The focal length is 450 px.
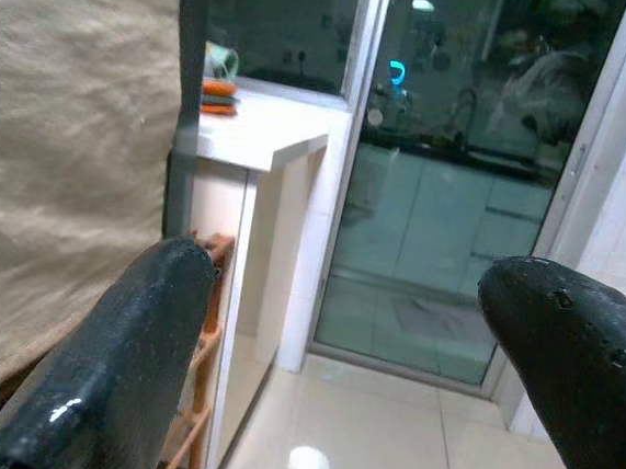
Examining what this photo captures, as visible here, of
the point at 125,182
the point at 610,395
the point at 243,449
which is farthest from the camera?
the point at 243,449

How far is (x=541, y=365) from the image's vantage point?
81mm

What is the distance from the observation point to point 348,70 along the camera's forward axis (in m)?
1.07

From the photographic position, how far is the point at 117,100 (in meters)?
0.37

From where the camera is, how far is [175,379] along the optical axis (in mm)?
79

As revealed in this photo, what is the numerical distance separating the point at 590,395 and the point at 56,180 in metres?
0.35

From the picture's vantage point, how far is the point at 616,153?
0.97 metres

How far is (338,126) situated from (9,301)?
85.5 cm

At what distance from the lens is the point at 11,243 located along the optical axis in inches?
11.76

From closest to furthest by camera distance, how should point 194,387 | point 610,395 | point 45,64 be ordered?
point 610,395 → point 45,64 → point 194,387

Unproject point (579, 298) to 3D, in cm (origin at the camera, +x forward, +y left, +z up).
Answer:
(7.2, -4.3, -1.0)

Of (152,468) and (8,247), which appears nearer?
(152,468)

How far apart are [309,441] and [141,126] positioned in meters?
0.89

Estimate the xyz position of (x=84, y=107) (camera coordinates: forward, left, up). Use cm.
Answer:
(33.3, 17.2, 9.5)

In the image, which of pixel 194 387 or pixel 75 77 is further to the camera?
pixel 194 387

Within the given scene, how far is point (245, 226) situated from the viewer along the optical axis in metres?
0.72

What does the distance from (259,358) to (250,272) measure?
0.32 meters

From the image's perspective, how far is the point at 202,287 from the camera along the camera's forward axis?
95 mm

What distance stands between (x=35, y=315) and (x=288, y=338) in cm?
93.7

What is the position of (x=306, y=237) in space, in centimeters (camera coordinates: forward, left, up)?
(114.6, 2.2, -0.9)

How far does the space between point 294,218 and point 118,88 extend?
2.192ft

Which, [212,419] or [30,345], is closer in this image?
[30,345]

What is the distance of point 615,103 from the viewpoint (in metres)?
0.99
